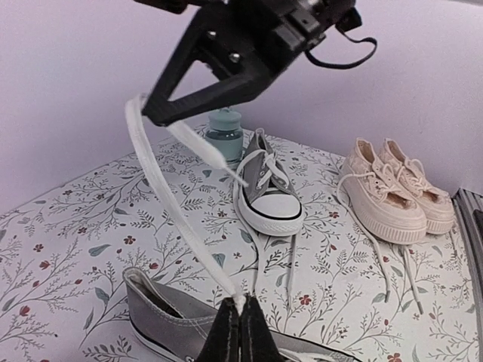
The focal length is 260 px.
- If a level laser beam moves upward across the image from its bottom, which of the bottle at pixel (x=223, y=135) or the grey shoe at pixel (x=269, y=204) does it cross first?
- The grey shoe.
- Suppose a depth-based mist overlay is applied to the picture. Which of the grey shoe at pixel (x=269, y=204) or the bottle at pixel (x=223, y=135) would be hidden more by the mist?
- The bottle.
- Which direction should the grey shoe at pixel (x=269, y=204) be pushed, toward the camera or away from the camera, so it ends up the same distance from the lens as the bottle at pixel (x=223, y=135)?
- Away from the camera.
